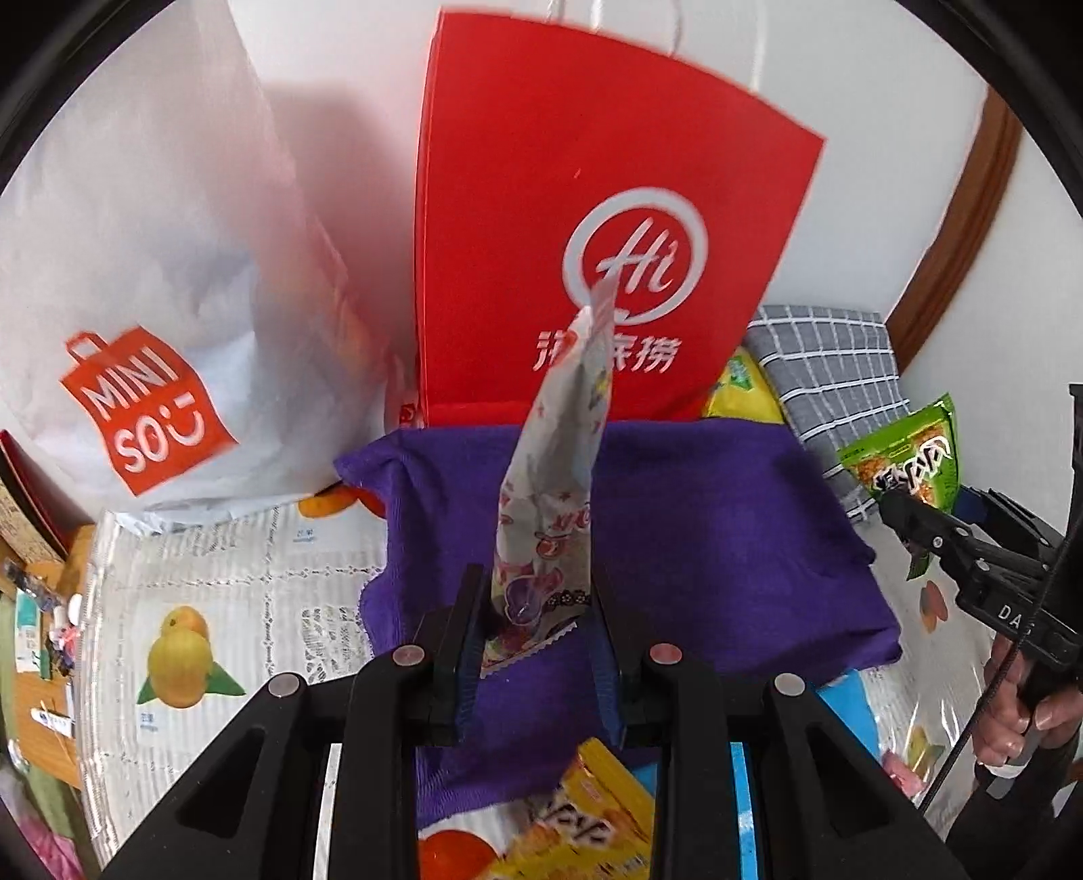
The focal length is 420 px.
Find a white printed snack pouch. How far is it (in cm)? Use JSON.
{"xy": [552, 488], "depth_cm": 8.2}
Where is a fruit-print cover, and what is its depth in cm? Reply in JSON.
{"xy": [217, 610], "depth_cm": 18.5}
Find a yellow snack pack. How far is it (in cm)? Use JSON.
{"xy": [596, 820], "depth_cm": 10.9}
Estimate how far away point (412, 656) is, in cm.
7.3
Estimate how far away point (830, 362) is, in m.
0.367
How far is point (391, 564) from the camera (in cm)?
19.6
